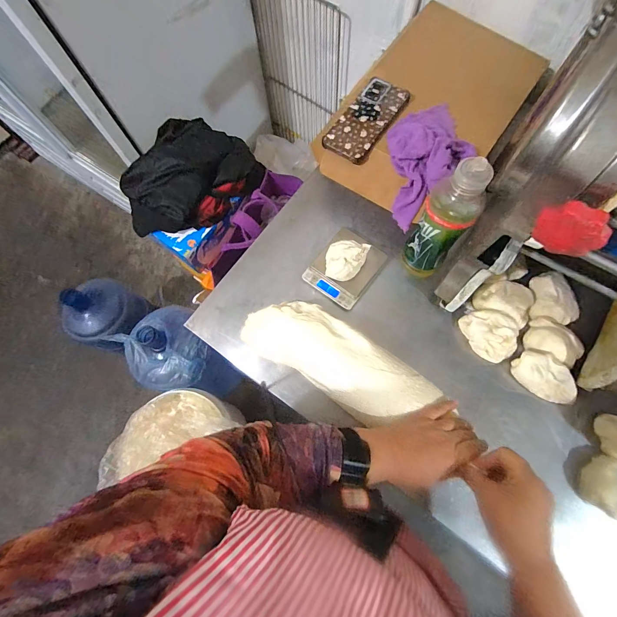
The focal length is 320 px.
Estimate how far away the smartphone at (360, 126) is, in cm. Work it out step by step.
Edge pixels: (392, 84), (338, 155)
Actual size across the view ≈ 15.3 cm
Size in the image = sqrt((392 - 338)^2 + (155 - 84)^2) = 89 px
Distance from the camera = focal length * actual size / size in the image = 320 * 15.3 / 89 = 55.0 cm
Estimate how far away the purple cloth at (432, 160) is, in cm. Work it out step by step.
Edge pixels: (471, 144), (397, 225)
Actual size across the view ≈ 18.1 cm
Size in the image = sqrt((471 - 397)^2 + (225 - 144)^2) = 110 px
Distance from the camera = focal length * actual size / size in the image = 320 * 18.1 / 110 = 52.7 cm
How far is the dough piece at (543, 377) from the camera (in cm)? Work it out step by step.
Edge pixels: (517, 357), (575, 400)
Actual size across the view ≈ 10.6 cm
Size in the image = sqrt((575 - 517)^2 + (400 - 357)^2) = 72 px
Distance from the camera = focal length * actual size / size in the image = 320 * 10.6 / 72 = 47.1 cm
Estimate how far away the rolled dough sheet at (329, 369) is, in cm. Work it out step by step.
Edge pixels: (257, 310), (411, 411)
Actual size across the view ≈ 27.7 cm
Size in the image = sqrt((411 - 257)^2 + (411 - 310)^2) = 184 px
Distance from the camera = focal length * actual size / size in the image = 320 * 27.7 / 184 = 48.2 cm
